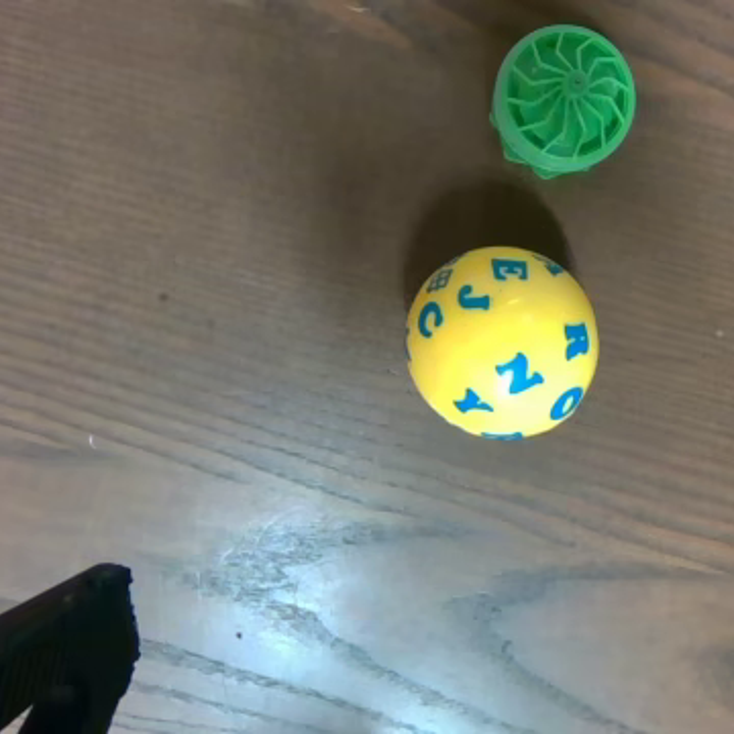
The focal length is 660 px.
Query: If the gripper moved right, as seen from its wrist camera, would that carry it toward the small round green plastic toy at [565, 84]? Answer in JSON.
Result: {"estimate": "yes"}
Query: Suppose two copies of the small round green plastic toy at [565, 84] slid sideways at the same speed in opposite directions. Which way, left or right, is the one that exits the photo last going? Answer in JSON.
Result: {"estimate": "left"}
